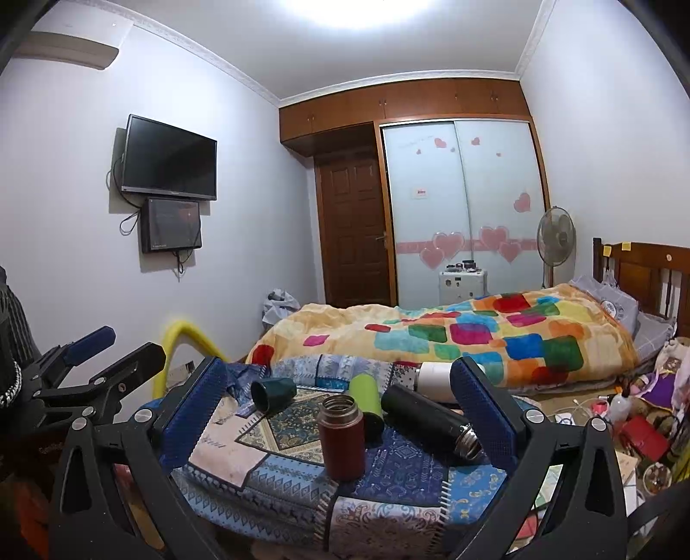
Input: What's the camera's distance to the spot at (x=562, y=223)?
Options: 248.7cm | 37.8cm | 132.7cm | 70.8cm
Output: 132.7cm
Input: Can you tell how far the red flask located at (x=342, y=437) is from the camera?
Options: 114.1cm | 57.4cm | 14.5cm | 28.9cm
Output: 28.9cm
Input: am i right that the spot at (x=214, y=172) is further from camera than the spot at (x=511, y=422)
Options: No | Yes
Output: Yes
Input: Which one is closer to the lens, the spot at (x=463, y=447) or the spot at (x=468, y=240), in this image?
Options: the spot at (x=463, y=447) | the spot at (x=468, y=240)
Output: the spot at (x=463, y=447)
Input: Give me the direct distance from the red flask located at (x=342, y=437) to the spot at (x=562, y=223).
Options: 198.3cm | 99.0cm
Output: 198.3cm
